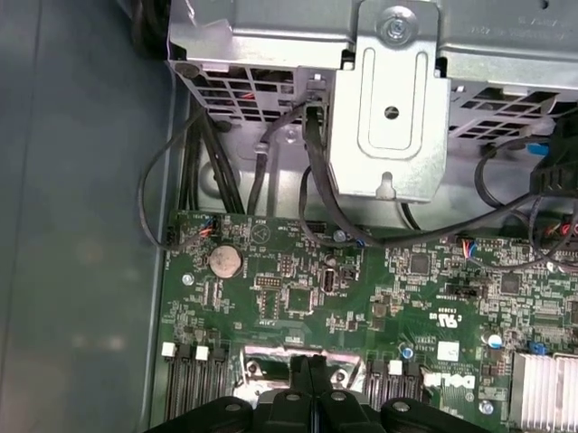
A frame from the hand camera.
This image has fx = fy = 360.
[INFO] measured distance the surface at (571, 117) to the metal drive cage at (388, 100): 98 millimetres.
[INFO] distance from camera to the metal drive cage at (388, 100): 149 millimetres.
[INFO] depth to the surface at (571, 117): 173 millimetres.
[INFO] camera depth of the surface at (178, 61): 158 millimetres.
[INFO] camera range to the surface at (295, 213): 244 millimetres.
